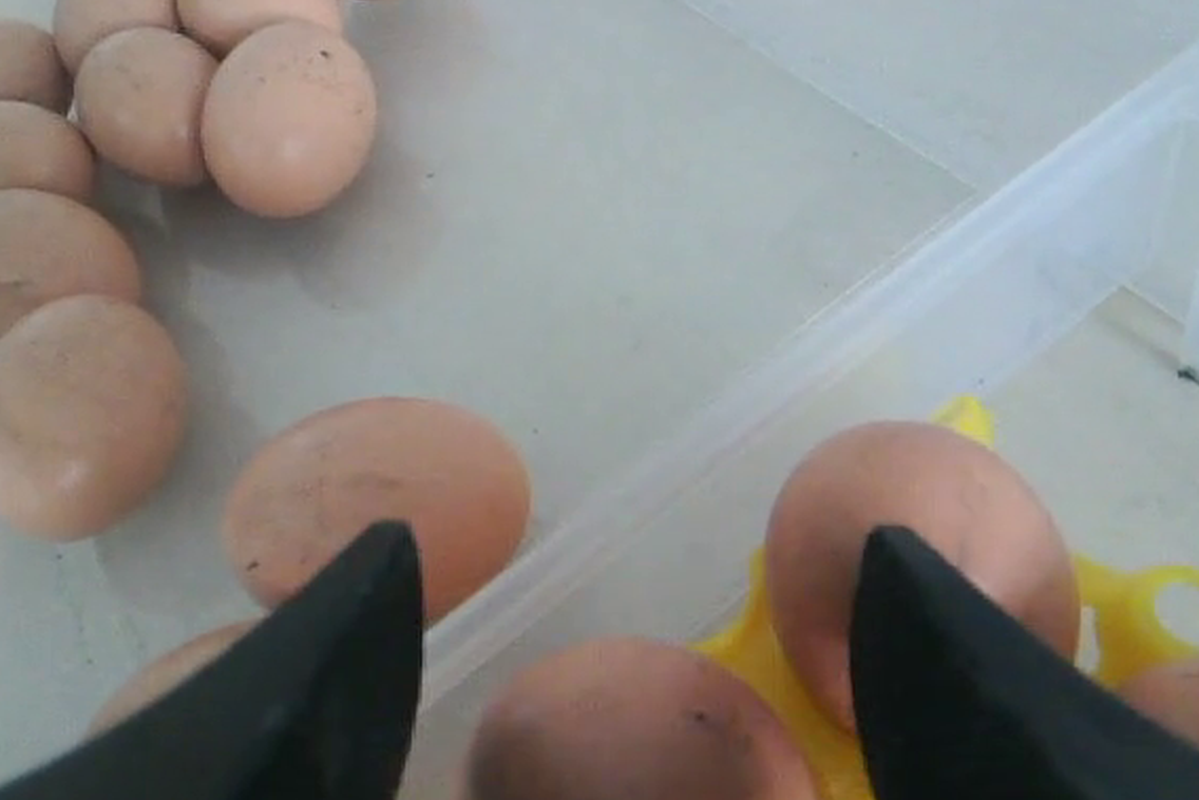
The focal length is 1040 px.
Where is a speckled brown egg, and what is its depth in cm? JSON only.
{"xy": [625, 752], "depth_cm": 11.4}
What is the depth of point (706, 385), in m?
0.235
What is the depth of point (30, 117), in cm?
29.2
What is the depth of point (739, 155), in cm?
28.1
